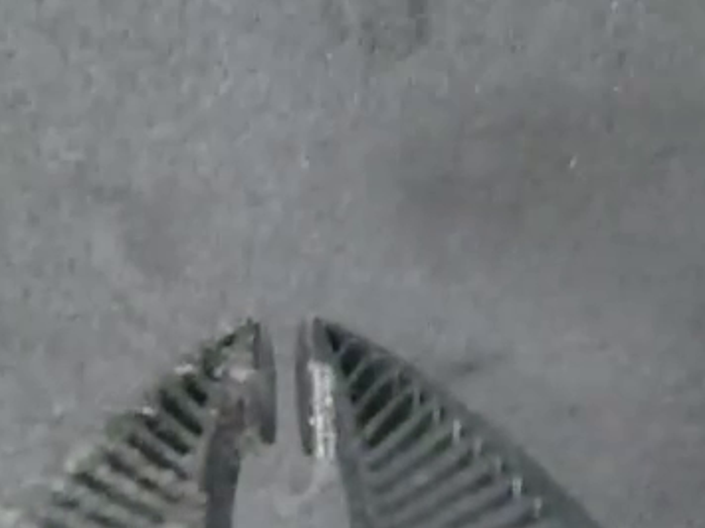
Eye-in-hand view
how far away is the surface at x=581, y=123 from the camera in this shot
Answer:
About 150 mm
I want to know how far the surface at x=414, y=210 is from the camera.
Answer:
About 154 mm
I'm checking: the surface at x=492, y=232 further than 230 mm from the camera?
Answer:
No
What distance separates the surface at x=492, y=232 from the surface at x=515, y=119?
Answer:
About 20 mm
